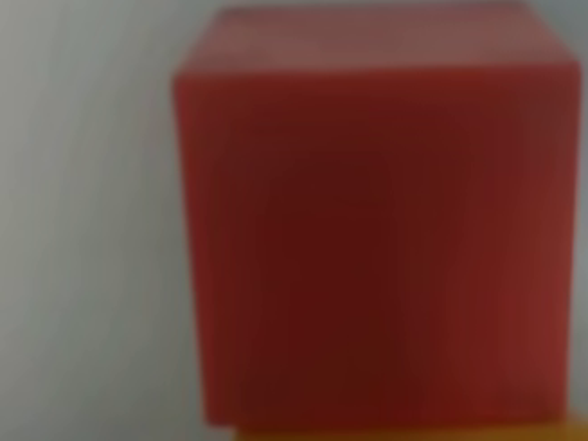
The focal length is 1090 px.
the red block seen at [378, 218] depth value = 11 centimetres
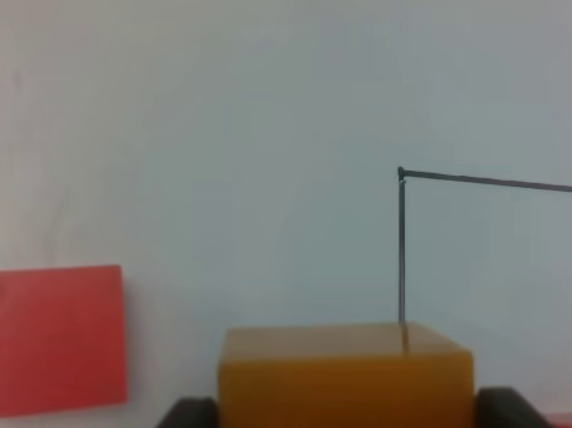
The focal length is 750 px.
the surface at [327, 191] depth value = 29 centimetres
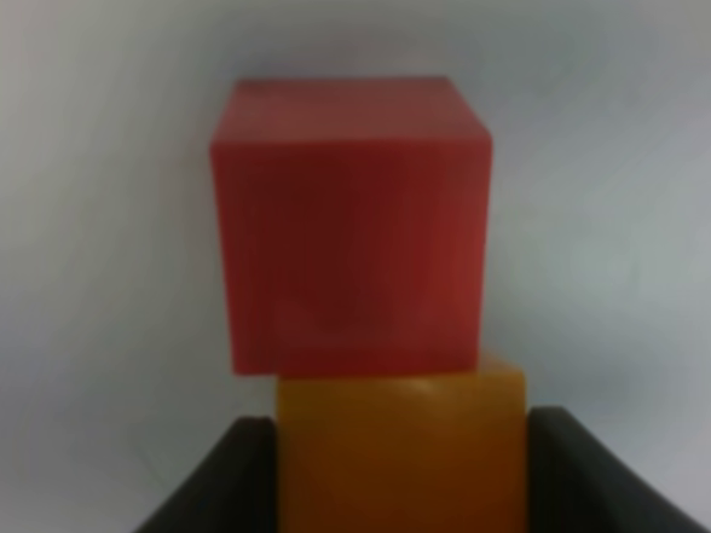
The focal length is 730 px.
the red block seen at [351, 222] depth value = 11 centimetres
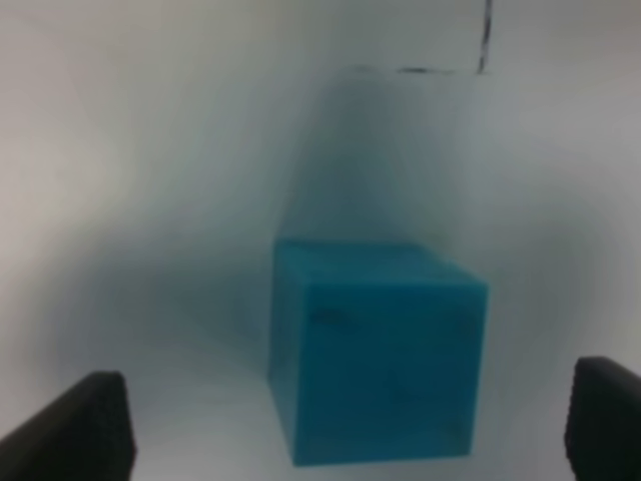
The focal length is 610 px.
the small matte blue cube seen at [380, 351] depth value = 12 centimetres
